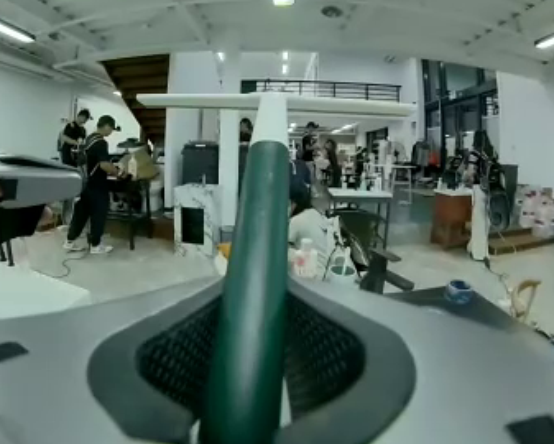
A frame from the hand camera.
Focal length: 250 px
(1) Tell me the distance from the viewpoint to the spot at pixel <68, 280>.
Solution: 1.971 m
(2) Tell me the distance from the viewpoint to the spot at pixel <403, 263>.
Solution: 2.793 m
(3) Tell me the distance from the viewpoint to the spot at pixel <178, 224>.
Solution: 2.784 m
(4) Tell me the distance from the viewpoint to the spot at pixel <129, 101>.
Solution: 3.716 m
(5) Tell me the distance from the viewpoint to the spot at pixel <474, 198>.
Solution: 2.832 m
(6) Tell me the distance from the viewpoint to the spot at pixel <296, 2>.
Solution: 1.948 m
